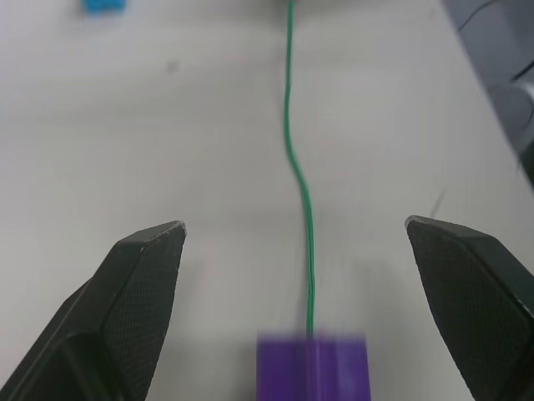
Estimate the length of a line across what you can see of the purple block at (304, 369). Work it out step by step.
Actual size: about 3.0 cm
Opposite edges: (257, 369), (367, 369)
Size in the image = 367 - 257 = 110 px
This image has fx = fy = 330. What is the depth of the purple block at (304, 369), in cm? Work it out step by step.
Depth = focal length * actual size / size in the image = 330 * 3.0 / 110 = 9.0 cm
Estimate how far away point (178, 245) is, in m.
0.10
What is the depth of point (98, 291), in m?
0.06
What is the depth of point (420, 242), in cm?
9.3
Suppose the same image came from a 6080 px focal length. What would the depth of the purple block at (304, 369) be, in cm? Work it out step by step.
Depth = focal length * actual size / size in the image = 6080 * 3.0 / 110 = 165.8 cm
